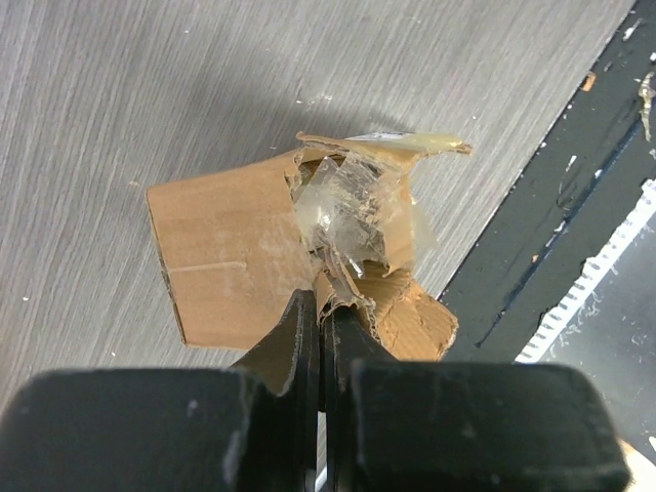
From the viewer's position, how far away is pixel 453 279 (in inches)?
13.05

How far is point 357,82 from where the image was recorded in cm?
26.5

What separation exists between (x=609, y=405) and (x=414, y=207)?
315 mm

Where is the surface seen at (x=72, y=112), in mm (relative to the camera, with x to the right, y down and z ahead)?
(-160, -85, 247)

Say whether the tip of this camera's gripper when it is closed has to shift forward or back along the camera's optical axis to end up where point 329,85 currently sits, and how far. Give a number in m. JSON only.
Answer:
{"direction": "forward", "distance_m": 0.114}

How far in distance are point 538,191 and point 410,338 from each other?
18.6 centimetres

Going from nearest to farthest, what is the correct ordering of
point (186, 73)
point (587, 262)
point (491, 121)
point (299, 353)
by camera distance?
1. point (299, 353)
2. point (186, 73)
3. point (491, 121)
4. point (587, 262)

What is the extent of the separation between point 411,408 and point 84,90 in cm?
28.5

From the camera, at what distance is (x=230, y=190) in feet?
0.507

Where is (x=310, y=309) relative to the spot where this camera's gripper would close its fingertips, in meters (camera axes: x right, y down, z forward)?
(-0.002, 0.000, -0.032)

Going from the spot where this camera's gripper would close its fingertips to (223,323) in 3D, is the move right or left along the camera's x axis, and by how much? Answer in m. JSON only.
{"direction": "left", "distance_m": 0.043}

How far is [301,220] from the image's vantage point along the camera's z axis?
14.3cm

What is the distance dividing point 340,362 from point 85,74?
255mm

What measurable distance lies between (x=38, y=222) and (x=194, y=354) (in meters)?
0.145

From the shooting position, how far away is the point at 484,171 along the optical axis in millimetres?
301

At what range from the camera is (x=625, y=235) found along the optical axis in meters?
0.337

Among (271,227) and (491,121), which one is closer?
(271,227)

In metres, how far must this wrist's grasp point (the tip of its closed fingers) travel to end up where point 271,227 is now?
0.032

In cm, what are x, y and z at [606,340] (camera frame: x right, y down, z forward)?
(26.3, 8.8, 37.7)

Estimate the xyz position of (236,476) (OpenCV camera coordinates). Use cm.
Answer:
(-0.7, 1.8, 3.1)

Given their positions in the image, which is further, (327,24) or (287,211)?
(327,24)

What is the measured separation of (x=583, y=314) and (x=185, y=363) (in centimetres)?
35.2

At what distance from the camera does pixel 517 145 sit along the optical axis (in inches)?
11.67

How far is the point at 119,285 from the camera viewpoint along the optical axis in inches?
11.51

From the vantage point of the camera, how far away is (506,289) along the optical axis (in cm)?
34.2

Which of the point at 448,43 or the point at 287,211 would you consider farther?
the point at 448,43

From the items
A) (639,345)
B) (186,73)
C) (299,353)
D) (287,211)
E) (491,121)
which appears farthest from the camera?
(639,345)
